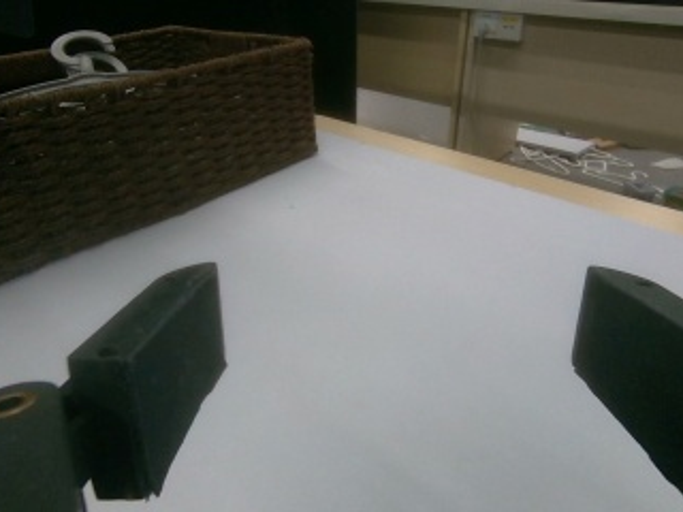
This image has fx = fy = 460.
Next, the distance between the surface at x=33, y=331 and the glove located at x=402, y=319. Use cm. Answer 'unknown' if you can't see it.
unknown
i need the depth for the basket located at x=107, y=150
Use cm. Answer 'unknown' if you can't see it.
Approximately 36.5 cm.
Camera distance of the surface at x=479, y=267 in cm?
Approximately 34.8 cm.
